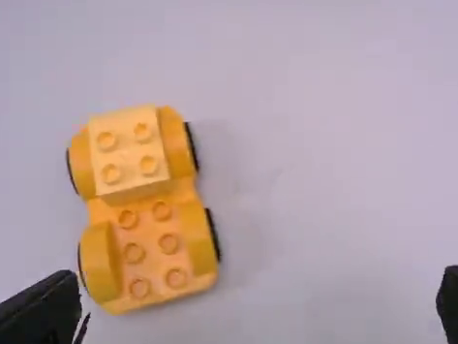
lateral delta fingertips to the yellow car Left: 0.054 m
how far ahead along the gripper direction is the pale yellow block 0.085 m
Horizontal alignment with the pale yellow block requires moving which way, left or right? Left
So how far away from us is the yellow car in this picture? 0.178 m
